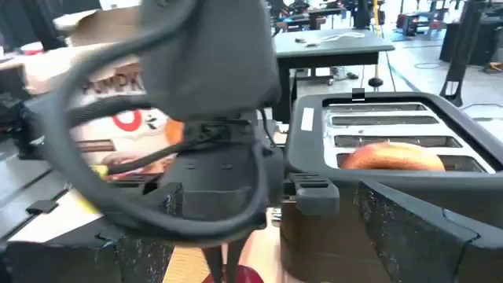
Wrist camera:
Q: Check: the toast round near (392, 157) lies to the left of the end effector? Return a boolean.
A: False
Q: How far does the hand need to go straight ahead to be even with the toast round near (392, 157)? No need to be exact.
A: Roughly 14 centimeters.
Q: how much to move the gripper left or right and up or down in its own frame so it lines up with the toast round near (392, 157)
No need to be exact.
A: 13 centimeters to the right / 5 centimeters down.
